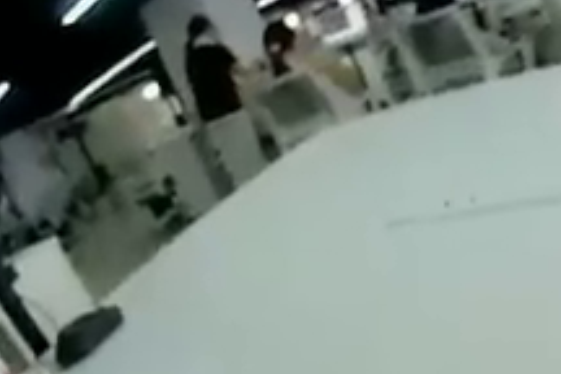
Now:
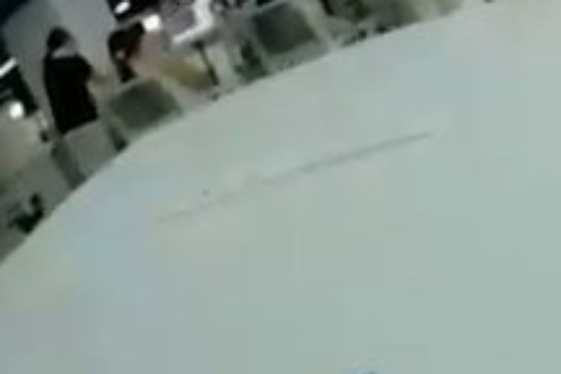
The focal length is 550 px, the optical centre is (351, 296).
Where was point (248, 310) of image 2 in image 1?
[560, 339]
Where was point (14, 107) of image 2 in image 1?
[149, 88]
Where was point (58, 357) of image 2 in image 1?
[299, 358]
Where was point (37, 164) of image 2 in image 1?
[172, 147]
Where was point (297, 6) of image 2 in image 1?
[456, 19]
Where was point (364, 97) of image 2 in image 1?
out of view
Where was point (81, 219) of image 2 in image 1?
[271, 209]
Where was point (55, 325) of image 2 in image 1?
[281, 321]
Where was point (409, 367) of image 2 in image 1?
out of view
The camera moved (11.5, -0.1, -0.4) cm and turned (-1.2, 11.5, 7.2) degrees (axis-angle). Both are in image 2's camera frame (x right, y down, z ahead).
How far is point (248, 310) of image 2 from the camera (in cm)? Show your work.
Match in image 1: (560, 339)
Lens distortion: too large to triangulate
Depth ≈ 30.6 cm
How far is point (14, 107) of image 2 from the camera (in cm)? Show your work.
Match in image 1: (149, 88)
Lens distortion: too large to triangulate
Depth ≈ 445.6 cm
